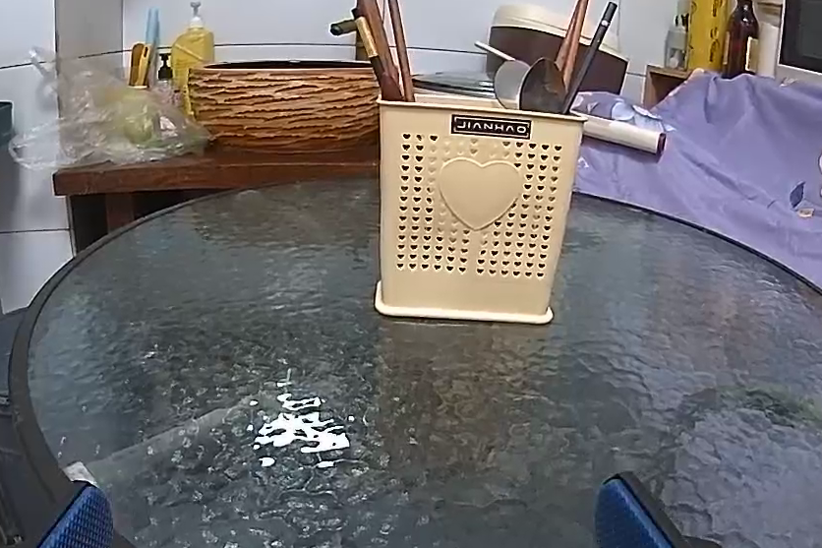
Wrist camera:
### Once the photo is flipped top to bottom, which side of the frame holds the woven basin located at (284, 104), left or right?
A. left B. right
A

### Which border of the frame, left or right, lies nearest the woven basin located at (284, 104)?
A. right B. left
B

